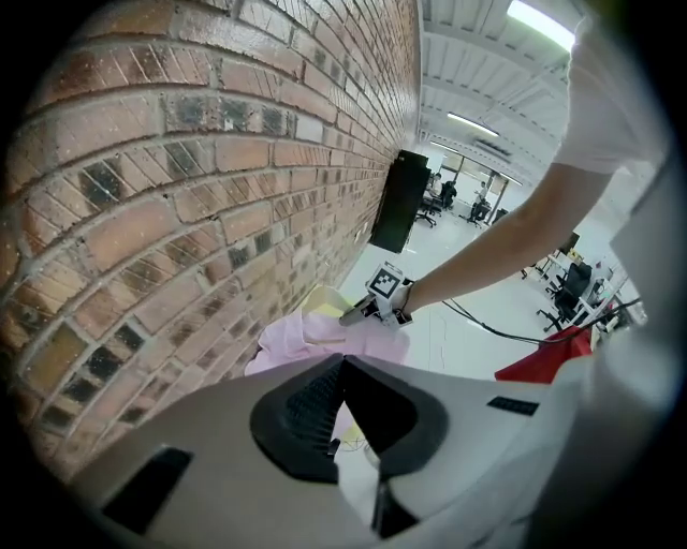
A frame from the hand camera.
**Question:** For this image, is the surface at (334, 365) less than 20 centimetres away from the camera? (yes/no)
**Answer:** yes

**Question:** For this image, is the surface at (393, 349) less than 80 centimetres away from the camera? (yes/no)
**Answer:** yes

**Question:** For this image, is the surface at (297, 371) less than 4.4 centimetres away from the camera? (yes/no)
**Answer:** no

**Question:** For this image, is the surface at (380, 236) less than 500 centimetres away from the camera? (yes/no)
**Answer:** yes

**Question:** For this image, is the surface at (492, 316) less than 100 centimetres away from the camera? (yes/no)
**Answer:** no

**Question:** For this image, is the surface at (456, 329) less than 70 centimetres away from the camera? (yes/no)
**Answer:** no

